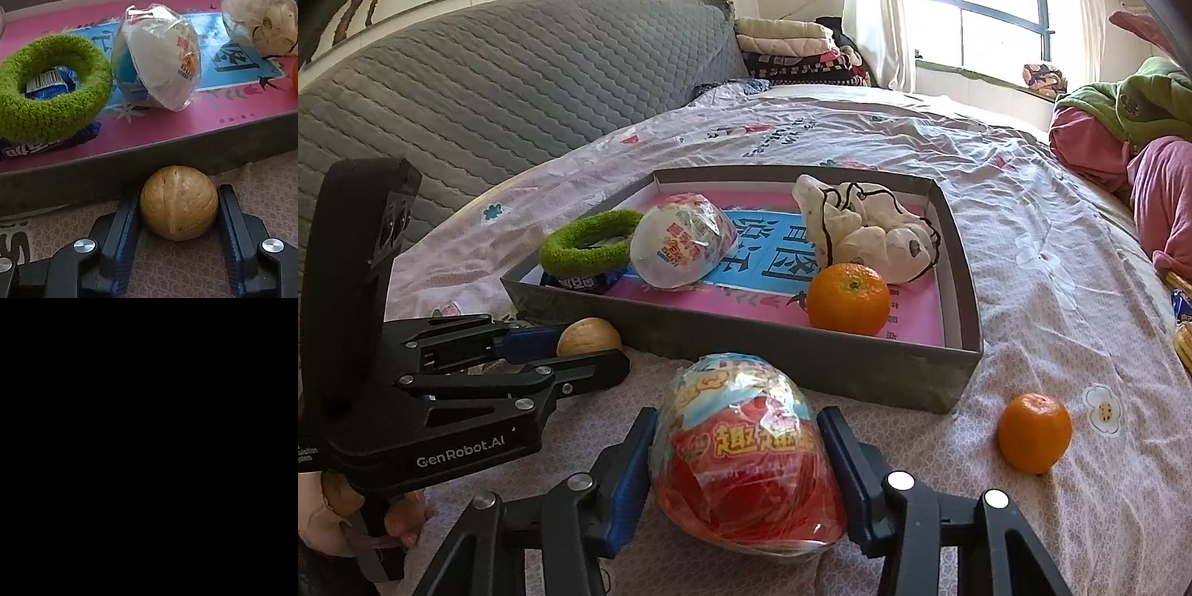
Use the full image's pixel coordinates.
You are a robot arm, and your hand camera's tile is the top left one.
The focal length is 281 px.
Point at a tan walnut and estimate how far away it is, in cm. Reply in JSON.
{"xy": [178, 208], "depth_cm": 10.0}
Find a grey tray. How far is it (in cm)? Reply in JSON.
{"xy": [96, 176], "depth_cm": 11.1}
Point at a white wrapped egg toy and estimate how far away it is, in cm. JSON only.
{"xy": [159, 58], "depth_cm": 13.6}
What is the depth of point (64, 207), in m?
0.119
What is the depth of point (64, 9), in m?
0.261
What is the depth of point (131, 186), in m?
0.121
